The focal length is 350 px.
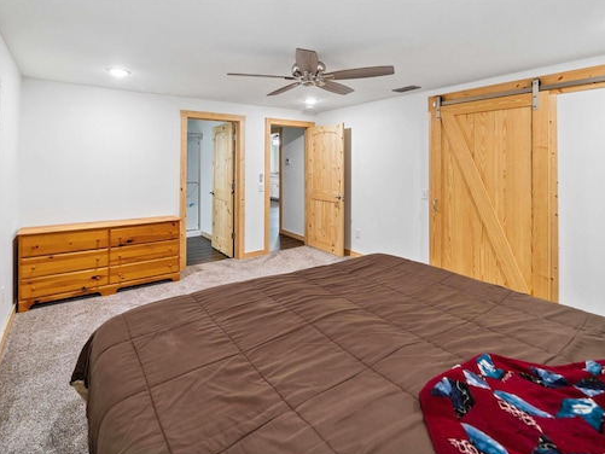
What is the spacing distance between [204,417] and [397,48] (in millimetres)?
2906

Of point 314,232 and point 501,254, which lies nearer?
point 501,254

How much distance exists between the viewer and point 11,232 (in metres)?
3.46

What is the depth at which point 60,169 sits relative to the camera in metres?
4.21

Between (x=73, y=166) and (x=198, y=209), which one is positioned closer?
(x=73, y=166)

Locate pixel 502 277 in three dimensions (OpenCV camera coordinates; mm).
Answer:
(2164, 541, 3676)

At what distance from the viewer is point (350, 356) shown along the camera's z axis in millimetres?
1302

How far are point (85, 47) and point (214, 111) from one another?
219cm

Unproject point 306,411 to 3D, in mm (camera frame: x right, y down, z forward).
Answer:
(13, 530, 1015)

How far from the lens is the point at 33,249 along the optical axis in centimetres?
365

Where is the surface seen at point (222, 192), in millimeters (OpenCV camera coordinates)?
(-1303, -568, 5966)

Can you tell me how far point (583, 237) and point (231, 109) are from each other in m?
4.59

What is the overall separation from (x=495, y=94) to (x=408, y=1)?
2051mm

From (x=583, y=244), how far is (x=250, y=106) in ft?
14.9

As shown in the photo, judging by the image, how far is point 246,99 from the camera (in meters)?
5.00

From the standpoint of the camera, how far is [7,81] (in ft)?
10.1

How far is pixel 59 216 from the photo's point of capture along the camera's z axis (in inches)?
166

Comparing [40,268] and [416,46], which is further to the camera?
[40,268]

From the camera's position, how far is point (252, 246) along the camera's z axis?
5.71 metres

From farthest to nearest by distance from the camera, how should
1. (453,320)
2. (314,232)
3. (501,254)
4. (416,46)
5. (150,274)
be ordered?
(314,232)
(150,274)
(501,254)
(416,46)
(453,320)

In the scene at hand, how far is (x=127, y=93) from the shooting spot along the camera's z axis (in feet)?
14.7

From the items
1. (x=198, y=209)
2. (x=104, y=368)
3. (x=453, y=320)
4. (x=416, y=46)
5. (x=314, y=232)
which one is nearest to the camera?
(x=104, y=368)

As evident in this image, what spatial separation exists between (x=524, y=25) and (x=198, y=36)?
7.63ft
